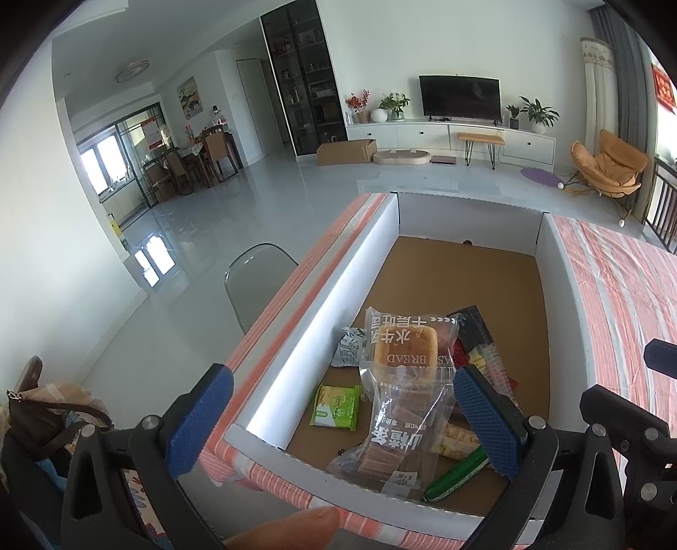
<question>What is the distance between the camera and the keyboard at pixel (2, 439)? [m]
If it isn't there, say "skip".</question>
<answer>skip</answer>
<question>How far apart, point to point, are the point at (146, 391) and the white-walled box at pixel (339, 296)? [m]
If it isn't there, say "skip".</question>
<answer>1.44</answer>
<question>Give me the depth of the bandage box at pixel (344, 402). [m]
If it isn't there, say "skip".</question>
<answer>skip</answer>
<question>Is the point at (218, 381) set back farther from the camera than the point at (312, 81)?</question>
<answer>No</answer>
